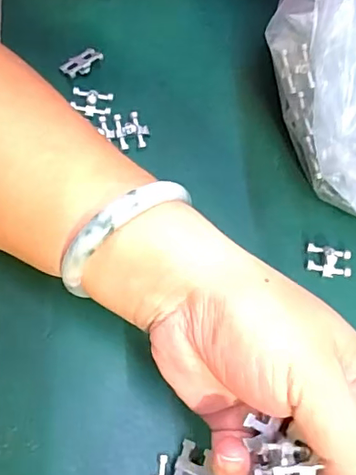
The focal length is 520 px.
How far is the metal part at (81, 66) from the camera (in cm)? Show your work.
Endpoints: (62, 75), (103, 53)
True span ~ 2.8 cm
Apparent span = sqrt((103 - 62)**2 + (75 - 53)**2) = 47 px
Distance from the camera = focal length * true span / apparent span = 520 * 2.8 / 47 = 31.0 cm
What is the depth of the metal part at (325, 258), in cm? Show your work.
Endpoints: (305, 257), (351, 267)
True span ~ 2.7 cm
Apparent span = sqrt((351 - 305)**2 + (267 - 257)**2) = 47 px
Distance from the camera = focal length * true span / apparent span = 520 * 2.7 / 47 = 29.9 cm
